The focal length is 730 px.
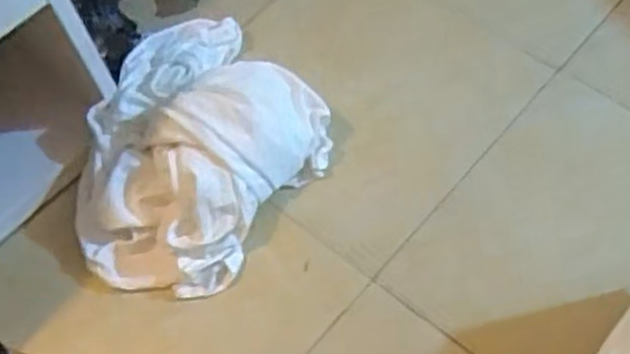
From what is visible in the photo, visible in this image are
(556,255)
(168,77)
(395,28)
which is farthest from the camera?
(395,28)

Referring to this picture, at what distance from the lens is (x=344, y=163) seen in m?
1.409

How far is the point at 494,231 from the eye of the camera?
127.7 cm

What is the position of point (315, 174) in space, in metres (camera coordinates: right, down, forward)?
(0.002, -0.005, 1.368)

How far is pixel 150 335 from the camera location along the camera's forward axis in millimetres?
1251

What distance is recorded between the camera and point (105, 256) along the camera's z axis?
1313 millimetres

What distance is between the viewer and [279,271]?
50.63 inches

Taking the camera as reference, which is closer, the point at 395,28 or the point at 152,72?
the point at 152,72

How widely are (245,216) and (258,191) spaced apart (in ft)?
0.169

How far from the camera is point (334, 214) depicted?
133.4 cm

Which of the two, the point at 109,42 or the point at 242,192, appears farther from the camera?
the point at 109,42

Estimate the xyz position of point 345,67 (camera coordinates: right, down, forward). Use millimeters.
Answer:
(66, -232, 1554)

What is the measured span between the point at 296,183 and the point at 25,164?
0.519 metres

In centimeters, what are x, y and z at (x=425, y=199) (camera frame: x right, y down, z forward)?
(20.5, 4.1, 132.8)

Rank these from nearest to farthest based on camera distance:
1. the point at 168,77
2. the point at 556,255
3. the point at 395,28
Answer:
1. the point at 556,255
2. the point at 168,77
3. the point at 395,28

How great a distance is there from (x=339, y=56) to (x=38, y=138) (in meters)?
0.621

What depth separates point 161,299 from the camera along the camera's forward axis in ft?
4.218

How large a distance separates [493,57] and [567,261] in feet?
1.636

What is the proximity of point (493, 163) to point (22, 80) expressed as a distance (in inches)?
34.28

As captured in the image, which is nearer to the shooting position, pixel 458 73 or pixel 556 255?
pixel 556 255

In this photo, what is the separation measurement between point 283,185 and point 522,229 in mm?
444

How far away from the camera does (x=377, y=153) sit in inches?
55.38

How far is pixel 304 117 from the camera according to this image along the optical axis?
4.450 feet
